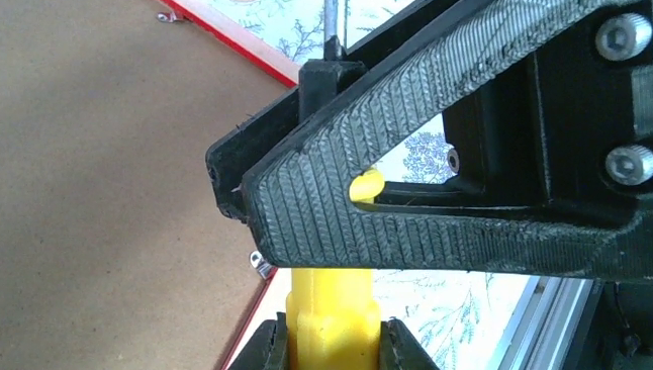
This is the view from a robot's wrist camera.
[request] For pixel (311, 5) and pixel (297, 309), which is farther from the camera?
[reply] Pixel (311, 5).
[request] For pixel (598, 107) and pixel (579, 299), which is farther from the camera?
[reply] Pixel (579, 299).
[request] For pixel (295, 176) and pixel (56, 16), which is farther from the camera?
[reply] Pixel (56, 16).
